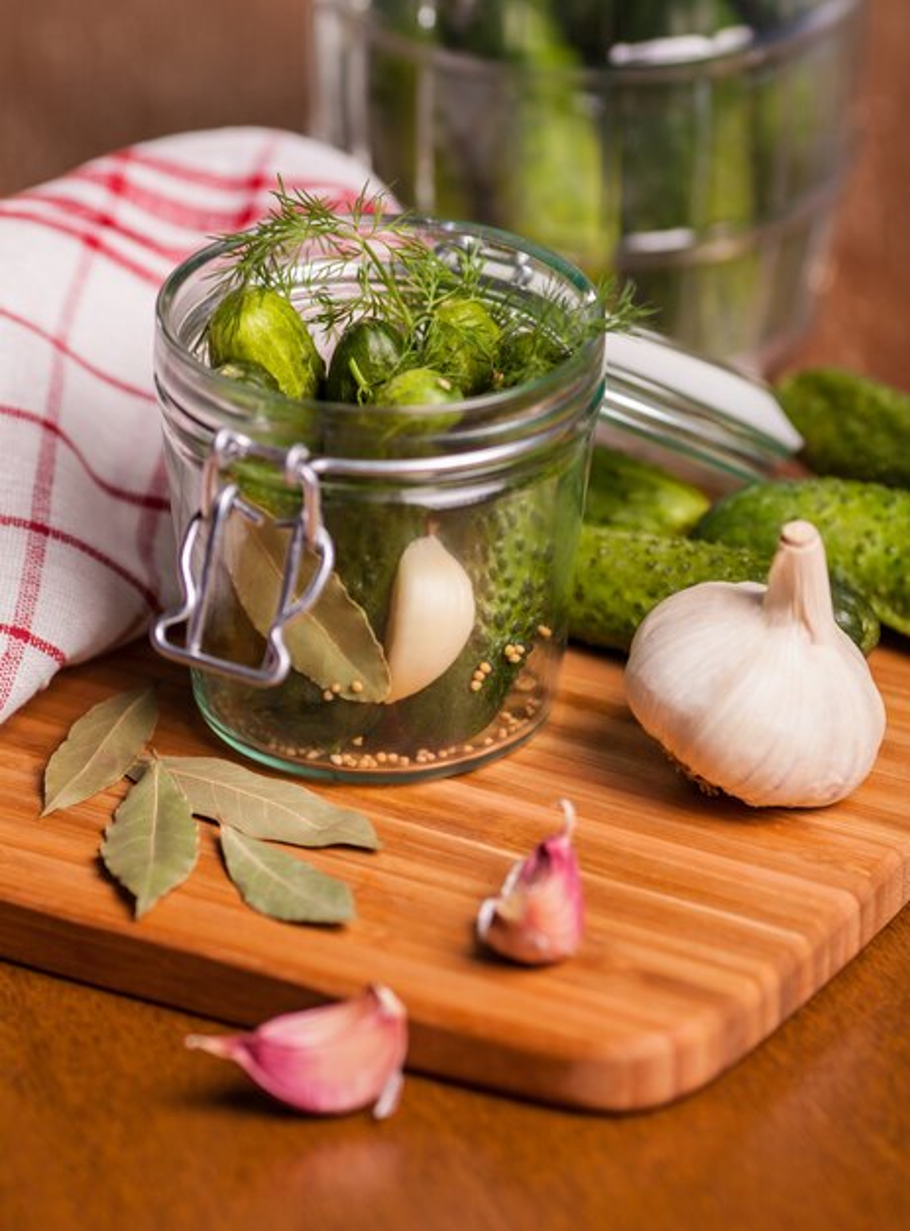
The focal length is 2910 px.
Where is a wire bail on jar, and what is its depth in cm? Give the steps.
Position in the image: (211, 549)
Edges: (217, 673), (274, 447)
Size in pixels = √((274 − 217)² + (673 − 447)²) = 233 px
True size ≈ 4.7 cm
Depth = focal length × true size / size in pixels = 2910 × 4.7 / 233 = 58.7 cm
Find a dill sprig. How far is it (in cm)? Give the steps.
Position in the image: (401, 278)
Edges: (228, 234), (629, 325)
Size in pixels = √((629 − 228)² + (325 − 234)²) = 411 px
True size ≈ 9.1 cm
Depth = focal length × true size / size in pixels = 2910 × 9.1 / 411 = 64.4 cm
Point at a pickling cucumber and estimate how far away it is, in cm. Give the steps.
Position in the image: (663, 573)
Edges: (576, 577), (871, 608)
Size in pixels = √((871 − 576)² + (608 − 577)²) = 297 px
True size ≈ 6.8 cm
Depth = focal length × true size / size in pixels = 2910 × 6.8 / 297 = 66.6 cm
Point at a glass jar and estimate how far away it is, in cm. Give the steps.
Position in the image: (354, 526)
Edges: (307, 773), (460, 227)
Size in pixels = √((460 − 307)² + (773 − 227)²) = 567 px
True size ≈ 11.8 cm
Depth = focal length × true size / size in pixels = 2910 × 11.8 / 567 = 60.6 cm
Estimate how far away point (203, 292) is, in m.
0.635
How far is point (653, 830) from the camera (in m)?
0.612
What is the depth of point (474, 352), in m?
0.615
